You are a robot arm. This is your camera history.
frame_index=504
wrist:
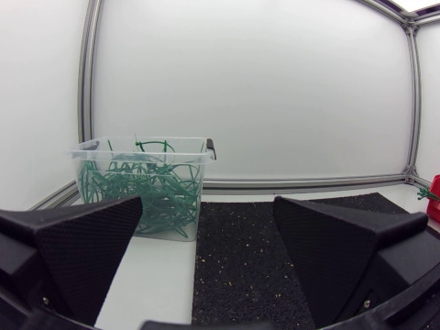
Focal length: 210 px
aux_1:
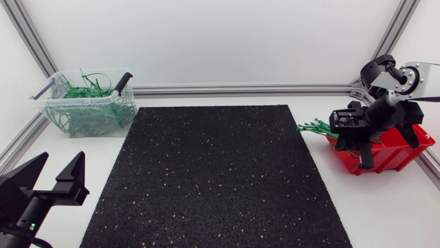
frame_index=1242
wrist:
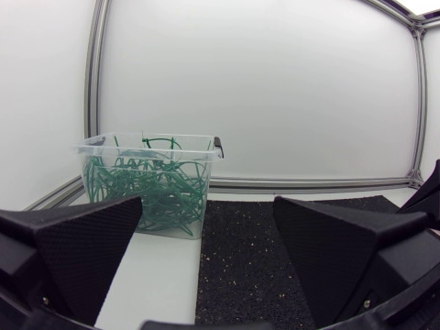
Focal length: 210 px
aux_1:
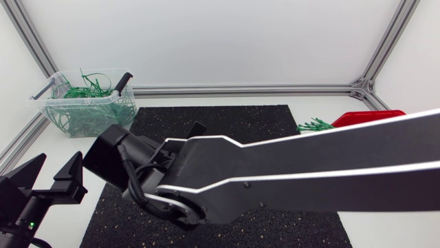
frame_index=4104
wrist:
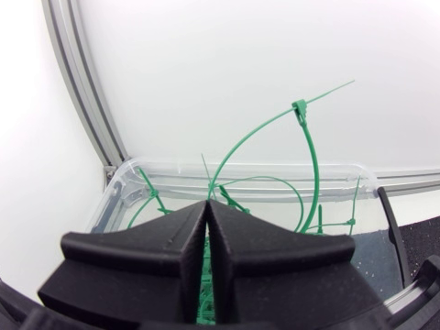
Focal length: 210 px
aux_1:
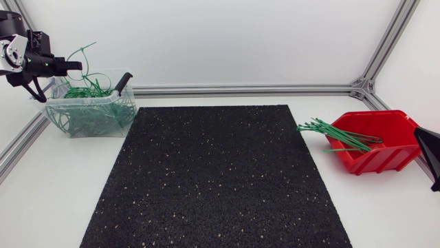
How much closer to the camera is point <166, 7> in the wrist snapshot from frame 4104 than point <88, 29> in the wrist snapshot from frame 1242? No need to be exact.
239 millimetres
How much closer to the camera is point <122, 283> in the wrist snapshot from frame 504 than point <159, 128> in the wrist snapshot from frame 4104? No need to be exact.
99 millimetres
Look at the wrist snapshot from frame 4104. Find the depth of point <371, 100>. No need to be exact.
roughly 260 millimetres
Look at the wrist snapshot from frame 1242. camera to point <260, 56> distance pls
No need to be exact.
roughly 555 millimetres
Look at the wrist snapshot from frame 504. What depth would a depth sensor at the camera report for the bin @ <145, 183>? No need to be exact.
roughly 328 millimetres
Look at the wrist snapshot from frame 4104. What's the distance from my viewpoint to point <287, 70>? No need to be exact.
roughly 255 millimetres
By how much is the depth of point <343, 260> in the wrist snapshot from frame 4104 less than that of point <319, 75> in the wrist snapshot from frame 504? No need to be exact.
545 millimetres
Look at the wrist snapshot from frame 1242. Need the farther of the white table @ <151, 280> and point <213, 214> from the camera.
point <213, 214>
